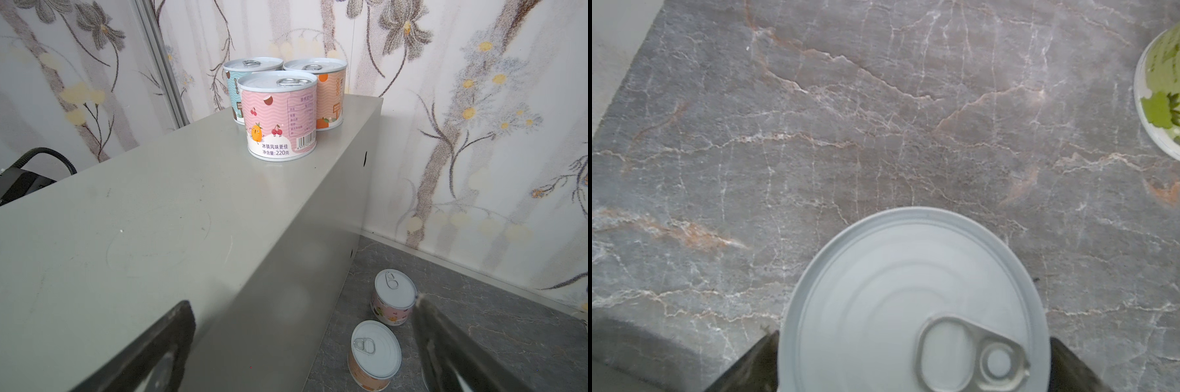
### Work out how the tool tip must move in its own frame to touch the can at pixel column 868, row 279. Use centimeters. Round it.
left: 1; up: 3; forward: 0

